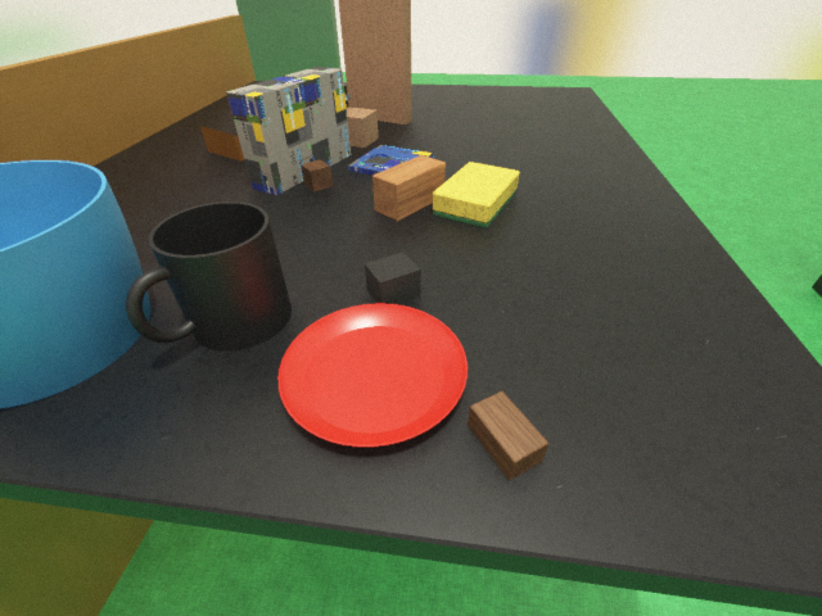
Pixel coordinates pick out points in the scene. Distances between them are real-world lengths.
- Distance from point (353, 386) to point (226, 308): 11.5 centimeters
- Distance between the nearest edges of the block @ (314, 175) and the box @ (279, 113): 1.0 centimeters
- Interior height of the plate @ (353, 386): 1.1 centimeters
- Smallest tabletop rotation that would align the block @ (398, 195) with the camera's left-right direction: 48°
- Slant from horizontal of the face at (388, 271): 1°
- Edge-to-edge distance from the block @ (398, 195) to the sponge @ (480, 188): 0.8 centimeters
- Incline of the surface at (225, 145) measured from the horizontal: 90°
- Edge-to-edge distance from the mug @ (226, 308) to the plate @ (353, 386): 3.0 centimeters
